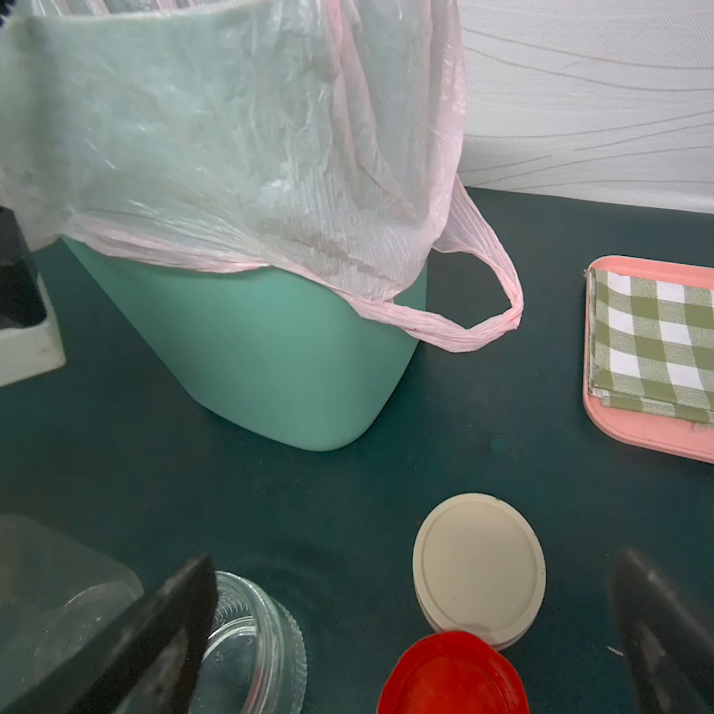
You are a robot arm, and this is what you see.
**I need the mint-green bin @ (265,345) at the beige lid @ (479,561). Do I move it left or right in the picture?
Options: right | left**
right

**The red lid @ (451,675): which way does the pink tray @ (658,432) have to move to get there, right or left?
Options: right | left**
left

**Tell me whether the pink tray @ (658,432) has to head closer to the camera or farther from the camera to reach the red lid @ (451,675).
Options: farther | closer**
closer

**Which vertical direction in the image is the mint-green bin @ (265,345) from the red lid @ (451,675)? Answer up or down.
Options: up | down**
up

**vertically in the picture, does the red lid @ (451,675) go down or up to reach the pink tray @ (658,432)?
Options: up | down**
up

**For the red lid @ (451,675) to reach the beige lid @ (479,561), which vertical direction in the image does it need to move?
Options: up | down**
up

